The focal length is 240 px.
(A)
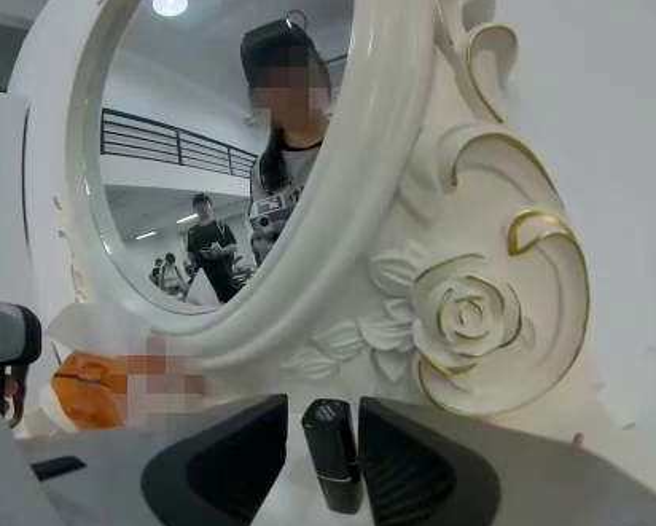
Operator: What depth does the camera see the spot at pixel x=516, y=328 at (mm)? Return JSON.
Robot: {"result_mm": 103}
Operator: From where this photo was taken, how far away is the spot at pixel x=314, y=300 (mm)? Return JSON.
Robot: {"result_mm": 150}
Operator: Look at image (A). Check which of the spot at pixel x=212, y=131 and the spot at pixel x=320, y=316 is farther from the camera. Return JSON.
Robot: {"result": "spot at pixel x=212, y=131"}
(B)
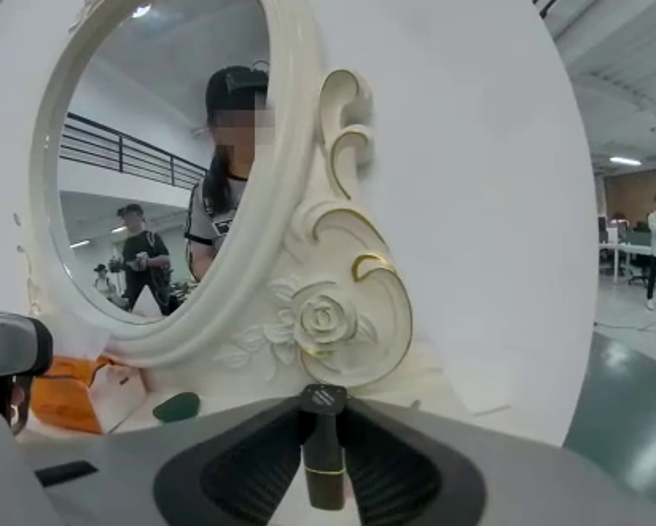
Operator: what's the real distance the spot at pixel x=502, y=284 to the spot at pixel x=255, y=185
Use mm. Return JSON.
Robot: {"result_mm": 277}
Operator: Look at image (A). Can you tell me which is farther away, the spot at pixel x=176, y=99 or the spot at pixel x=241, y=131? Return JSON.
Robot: {"result": "spot at pixel x=241, y=131"}
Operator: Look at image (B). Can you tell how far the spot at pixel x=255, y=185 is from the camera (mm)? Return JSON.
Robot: {"result_mm": 203}
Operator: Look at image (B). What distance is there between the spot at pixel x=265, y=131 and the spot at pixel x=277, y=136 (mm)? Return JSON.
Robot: {"result_mm": 14}
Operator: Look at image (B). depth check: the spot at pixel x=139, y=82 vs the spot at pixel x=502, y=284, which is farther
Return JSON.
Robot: {"result": "spot at pixel x=139, y=82"}
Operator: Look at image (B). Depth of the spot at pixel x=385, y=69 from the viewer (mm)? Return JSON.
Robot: {"result_mm": 207}
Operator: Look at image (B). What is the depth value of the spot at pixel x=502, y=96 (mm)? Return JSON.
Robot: {"result_mm": 207}
